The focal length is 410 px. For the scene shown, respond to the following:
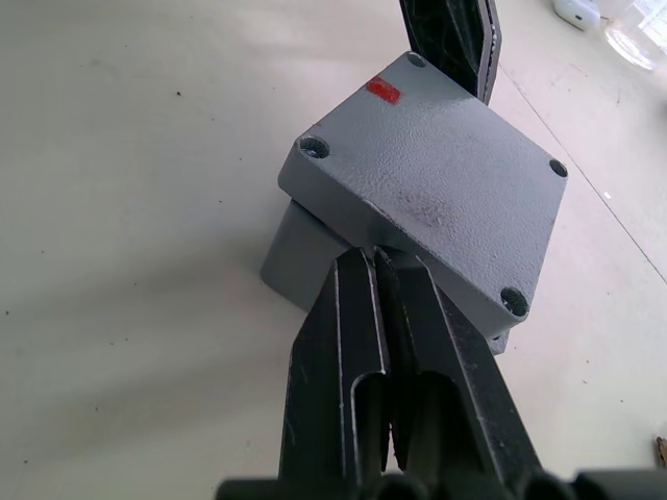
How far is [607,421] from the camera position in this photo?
0.547 feet

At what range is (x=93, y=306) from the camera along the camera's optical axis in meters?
0.120

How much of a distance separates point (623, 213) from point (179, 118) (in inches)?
10.43

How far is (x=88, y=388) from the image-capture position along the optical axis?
0.109m

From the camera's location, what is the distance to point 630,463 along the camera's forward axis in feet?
0.526

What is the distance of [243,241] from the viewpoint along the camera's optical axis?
0.485 feet

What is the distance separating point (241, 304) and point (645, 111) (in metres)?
0.414

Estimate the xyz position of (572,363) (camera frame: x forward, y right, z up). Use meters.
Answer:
(0.176, 0.103, -0.048)

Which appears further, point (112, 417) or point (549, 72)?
point (549, 72)

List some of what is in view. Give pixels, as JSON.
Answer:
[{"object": "grey box", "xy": [297, 255]}]

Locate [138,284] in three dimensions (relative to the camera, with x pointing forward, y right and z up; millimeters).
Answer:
(127, -60, -10)

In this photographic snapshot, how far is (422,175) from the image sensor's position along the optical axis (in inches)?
4.41

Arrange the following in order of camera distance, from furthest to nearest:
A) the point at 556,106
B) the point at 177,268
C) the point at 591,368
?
the point at 556,106, the point at 591,368, the point at 177,268

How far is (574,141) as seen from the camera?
0.940ft

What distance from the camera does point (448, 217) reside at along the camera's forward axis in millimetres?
107

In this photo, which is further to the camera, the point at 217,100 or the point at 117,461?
the point at 217,100

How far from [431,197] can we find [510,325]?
3.8 centimetres

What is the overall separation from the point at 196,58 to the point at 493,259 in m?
0.162
